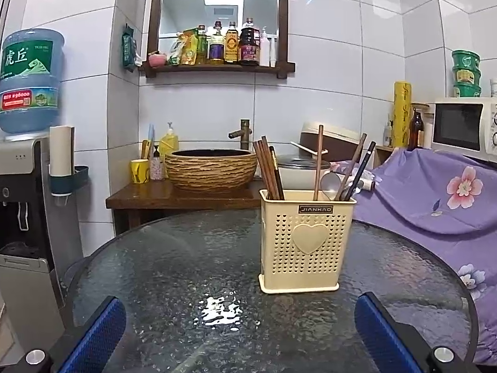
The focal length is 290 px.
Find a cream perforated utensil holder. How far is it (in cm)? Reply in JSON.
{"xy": [305, 233], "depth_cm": 41.3}
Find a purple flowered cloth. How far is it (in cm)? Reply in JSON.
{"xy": [421, 185], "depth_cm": 97.3}
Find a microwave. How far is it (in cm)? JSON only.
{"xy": [473, 128], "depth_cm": 79.2}
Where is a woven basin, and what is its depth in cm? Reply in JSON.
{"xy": [198, 168], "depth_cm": 101.4}
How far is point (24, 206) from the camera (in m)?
0.77
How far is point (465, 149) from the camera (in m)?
0.85
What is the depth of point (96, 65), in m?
0.89
